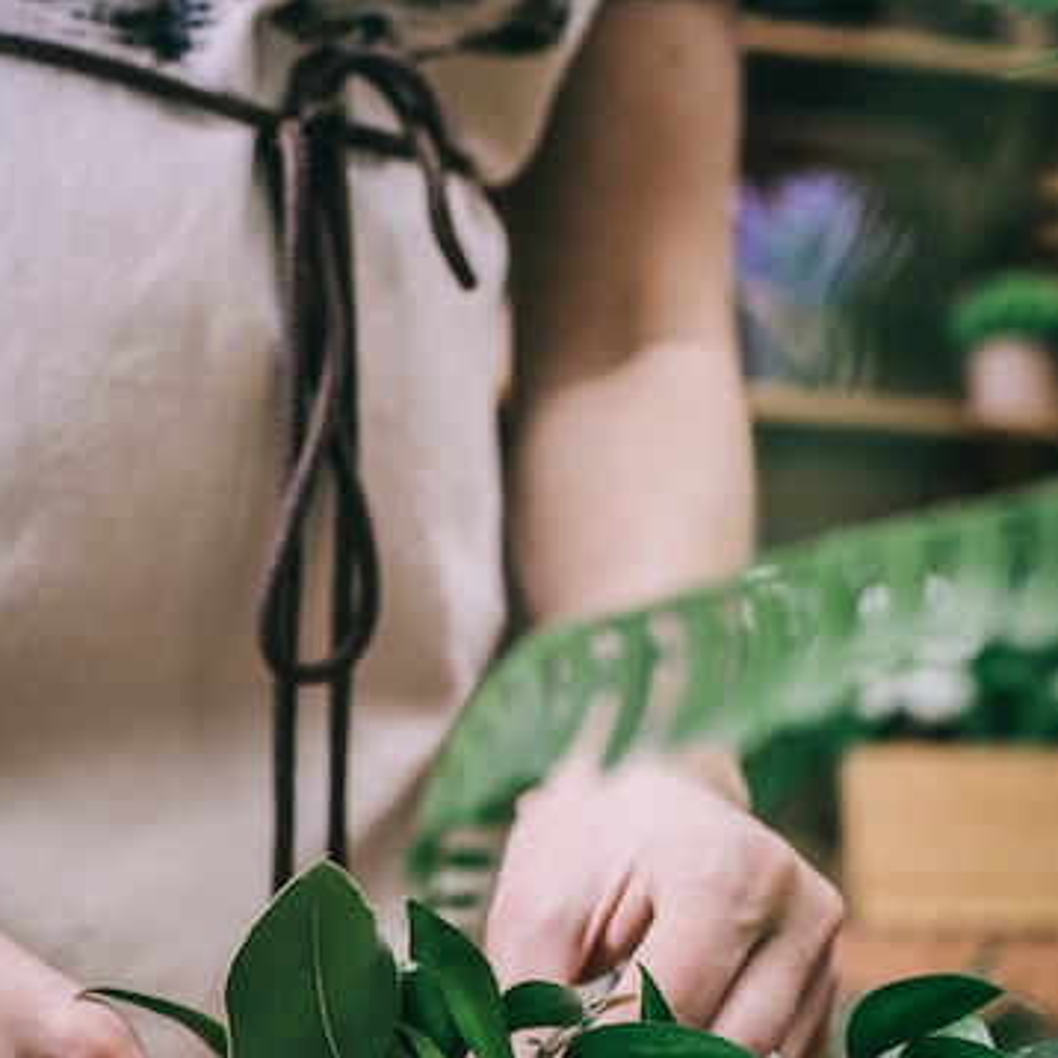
[request] Which of the surface at column 657, row 285 or the green leaf seen at column 314, row 1003 is the shorter distance from the camera?
[reply] the green leaf seen at column 314, row 1003
[request] the depth at the brown cord tie seen at column 329, row 403?
[reply] 89.9 centimeters
[request] Is the surface at column 211, row 622 set back farther from the camera than the surface at column 941, row 610?
[reply] yes
[request] How far off is the surface at column 388, row 837 from whoever took this picture?
[reply] 101.0 centimeters
[request] Distance from the surface at column 211, row 622 to the green leaf seen at column 314, row 1003?
[reply] 34.7 centimeters
